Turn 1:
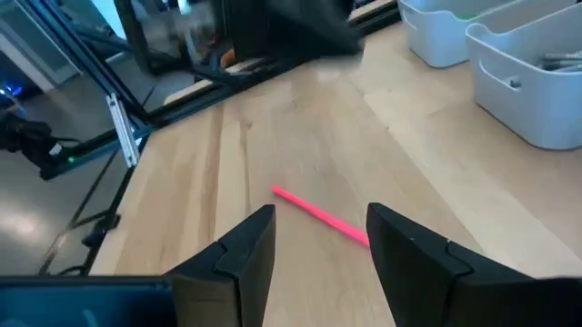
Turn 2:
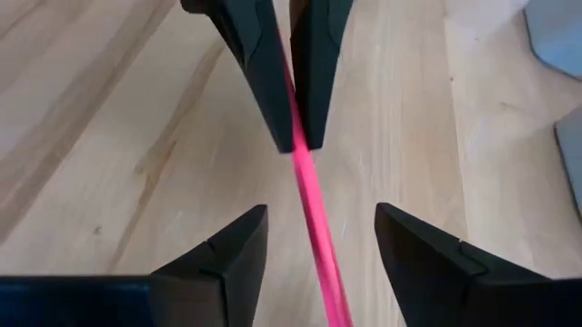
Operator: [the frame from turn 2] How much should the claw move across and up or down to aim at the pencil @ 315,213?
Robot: That's 0.003 metres to the left and 0.008 metres up.
